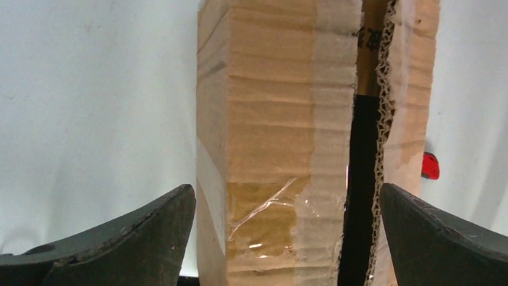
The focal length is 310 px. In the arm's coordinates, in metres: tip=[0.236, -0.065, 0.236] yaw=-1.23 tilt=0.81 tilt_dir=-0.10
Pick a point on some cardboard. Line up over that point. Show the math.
Cardboard: pixel (278, 22)
Where the gripper would land: (274, 180)
Offset right in the image ≈ 0.002 m
Offset up in the image ≈ 0.079 m
Image right, in the arm's axes = (cos(yaw), sin(yaw)) = (cos(-1.23), sin(-1.23)) = (0.334, -0.942)
Image up, in the arm's axes = (-sin(yaw), cos(yaw)) = (0.942, 0.334)
Move = offset right × image right + offset up × image up = 0.002 × (0.334, -0.942) + 0.079 × (0.942, 0.334) = (0.075, 0.025) m
New position = tip + move = (0.236, -0.065) + (0.075, 0.025) = (0.311, -0.040) m
Length of the move = √(0.075² + 0.025²) = 0.079 m
Already lined up (within 0.02 m)? 0.079 ≥ 0.02, so no
